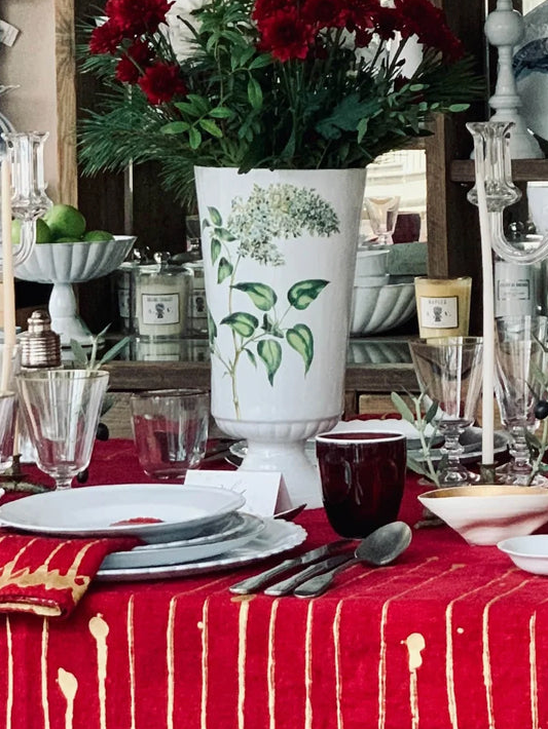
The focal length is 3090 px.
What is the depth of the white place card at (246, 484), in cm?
277.3
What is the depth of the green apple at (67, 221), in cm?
493.7
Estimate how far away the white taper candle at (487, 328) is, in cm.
270.1
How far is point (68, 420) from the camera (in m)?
2.757
